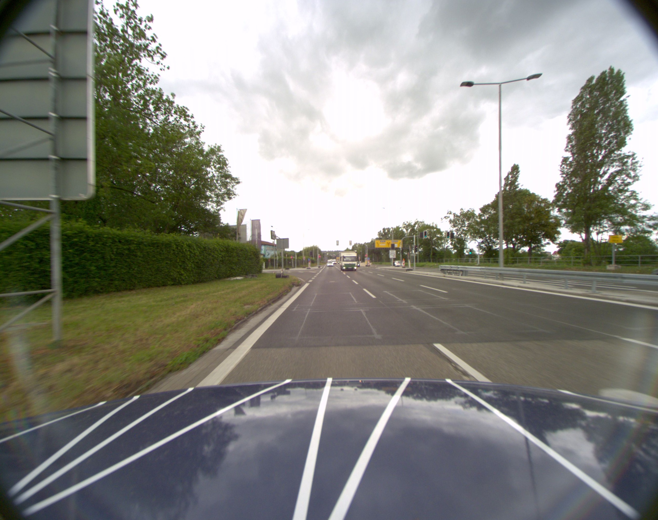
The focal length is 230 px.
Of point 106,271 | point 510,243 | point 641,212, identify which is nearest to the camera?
point 106,271

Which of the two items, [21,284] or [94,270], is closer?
[21,284]

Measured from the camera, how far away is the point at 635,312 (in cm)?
637

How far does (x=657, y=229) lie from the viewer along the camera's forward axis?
86.4ft

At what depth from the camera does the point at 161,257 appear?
38.3ft

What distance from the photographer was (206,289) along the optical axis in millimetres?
12070

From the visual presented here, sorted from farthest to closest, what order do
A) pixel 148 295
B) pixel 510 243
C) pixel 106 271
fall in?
pixel 510 243, pixel 148 295, pixel 106 271

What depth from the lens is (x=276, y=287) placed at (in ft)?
44.1

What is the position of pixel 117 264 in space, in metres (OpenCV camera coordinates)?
(-8.83, 0.08, 9.60)

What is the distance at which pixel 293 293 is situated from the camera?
1253 cm

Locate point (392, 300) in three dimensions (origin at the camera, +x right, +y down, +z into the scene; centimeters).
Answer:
(253, 153, 939)

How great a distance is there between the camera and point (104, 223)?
47.7ft

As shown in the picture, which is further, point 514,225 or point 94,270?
point 514,225

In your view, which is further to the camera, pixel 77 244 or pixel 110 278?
pixel 110 278

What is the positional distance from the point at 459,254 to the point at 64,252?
6774cm

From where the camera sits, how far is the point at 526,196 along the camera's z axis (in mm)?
39713

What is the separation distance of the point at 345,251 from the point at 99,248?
105ft

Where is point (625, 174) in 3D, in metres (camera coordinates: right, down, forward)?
(28.55, -8.51, 22.35)

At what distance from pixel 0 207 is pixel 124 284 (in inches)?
294

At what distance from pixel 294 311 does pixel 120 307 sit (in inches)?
228

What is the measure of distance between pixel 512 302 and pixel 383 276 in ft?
46.9

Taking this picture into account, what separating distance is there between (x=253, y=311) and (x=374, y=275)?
17852 mm

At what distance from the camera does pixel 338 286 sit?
48.9 feet
